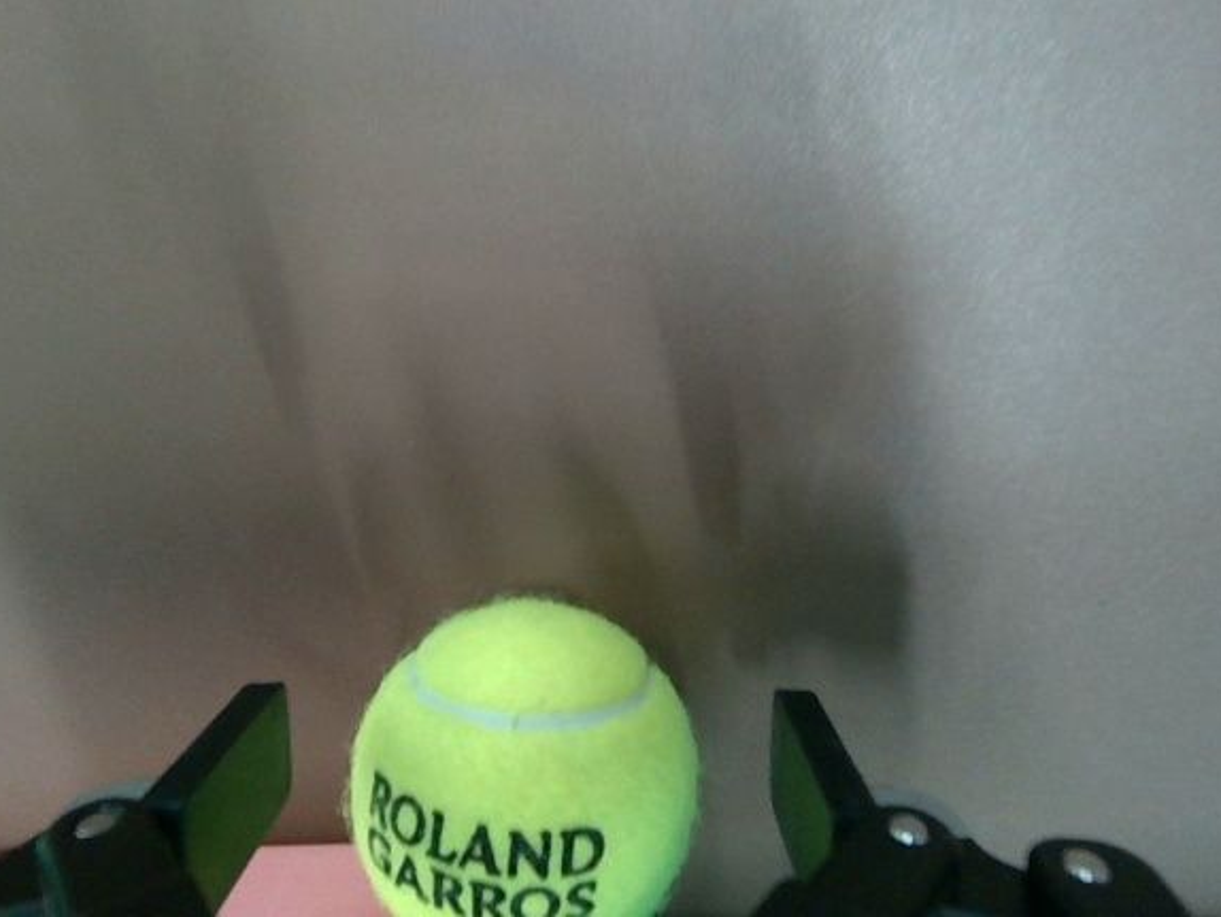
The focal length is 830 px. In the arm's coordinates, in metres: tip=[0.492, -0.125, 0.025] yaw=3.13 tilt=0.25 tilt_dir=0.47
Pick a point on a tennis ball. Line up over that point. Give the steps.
Tennis ball: at (528, 767)
Going straight down, the gripper lands at: (538, 709)
Gap right in the picture ≈ 0.007 m
Gap up in the picture ≈ 0.007 m, after correcting for the viewing angle (in raw pixels, the point is below the landing spot)
Picture right, in the arm's axes = (cos(yaw), sin(yaw)) = (cos(3.13), sin(3.13)) = (-1.000, 0.012)
Picture up, in the arm's axes = (-sin(yaw), cos(yaw)) = (-0.012, -1.000)
Move = gap right * picture right + gap up * picture up = 0.007 * (-1.000, 0.012) + 0.007 * (-0.012, -1.000) = (-0.007, -0.007) m
Target = tip + move = (0.492, -0.125) + (-0.007, -0.007) = (0.485, -0.132) m
Length of the move = sqrt((-0.007)^2 + (-0.007)^2) = 0.010 m
Lined up already (within 0.02 m)? 0.010 < 0.02, so yes
